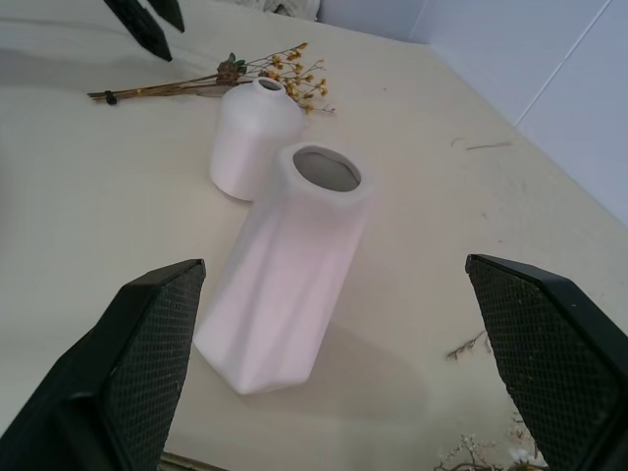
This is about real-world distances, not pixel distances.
The estimated distance from the spot at (135, 403) to the spot at (275, 181) is 114 millimetres.
Along the camera's viewing axis, the spot at (601, 26) is 546 millimetres out.
The spot at (183, 275) sits 87 millimetres from the camera.
Depth-wise, of the spot at (315, 319) and the spot at (525, 154), the nearer is the spot at (315, 319).
The distance from the camera to the spot at (255, 280) is 188 millimetres.
Between the spot at (135, 403) and the spot at (275, 181), the greater distance from the camera belongs to the spot at (275, 181).
